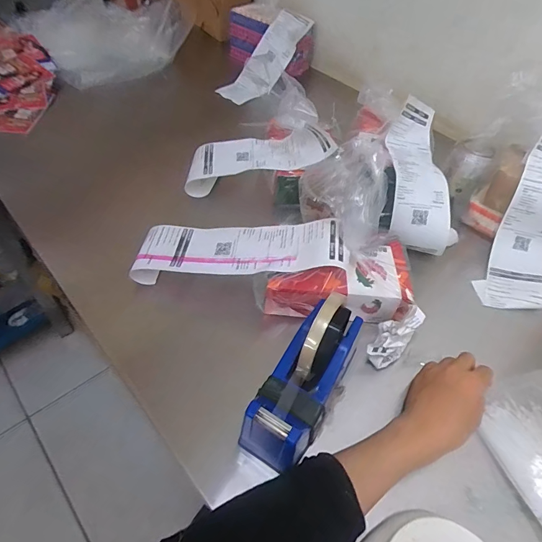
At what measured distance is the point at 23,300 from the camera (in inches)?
46.91

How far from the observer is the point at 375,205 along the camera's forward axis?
1.340 ft

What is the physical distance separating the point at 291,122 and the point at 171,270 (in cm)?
26.0

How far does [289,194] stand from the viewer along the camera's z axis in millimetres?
596

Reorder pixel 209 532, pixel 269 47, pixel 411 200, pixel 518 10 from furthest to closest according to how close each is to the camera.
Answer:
pixel 269 47
pixel 518 10
pixel 411 200
pixel 209 532

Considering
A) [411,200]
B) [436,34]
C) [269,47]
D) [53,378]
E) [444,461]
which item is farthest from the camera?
[53,378]

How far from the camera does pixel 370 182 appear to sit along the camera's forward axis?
40.4 cm

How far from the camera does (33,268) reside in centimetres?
107.2

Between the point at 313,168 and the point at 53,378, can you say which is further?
the point at 53,378

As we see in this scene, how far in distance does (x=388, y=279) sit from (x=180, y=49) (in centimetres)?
81.1

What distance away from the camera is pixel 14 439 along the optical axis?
1.148 metres

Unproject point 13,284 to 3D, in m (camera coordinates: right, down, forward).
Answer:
(-0.773, 0.038, 1.134)

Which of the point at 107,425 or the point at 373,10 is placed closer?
the point at 373,10

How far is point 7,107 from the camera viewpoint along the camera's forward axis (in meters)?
0.763

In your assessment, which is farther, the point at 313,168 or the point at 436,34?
the point at 436,34

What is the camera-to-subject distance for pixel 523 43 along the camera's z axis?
662 mm

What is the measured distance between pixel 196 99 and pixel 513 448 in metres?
1.046

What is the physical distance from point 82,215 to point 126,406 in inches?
25.76

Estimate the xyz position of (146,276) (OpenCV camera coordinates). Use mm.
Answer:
(-159, 7, 479)

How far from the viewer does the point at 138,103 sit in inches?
35.25

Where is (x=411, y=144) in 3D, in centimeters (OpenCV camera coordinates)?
(21.0, -19.0, 55.4)

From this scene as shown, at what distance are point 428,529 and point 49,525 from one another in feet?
4.154

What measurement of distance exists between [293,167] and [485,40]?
1.573 feet
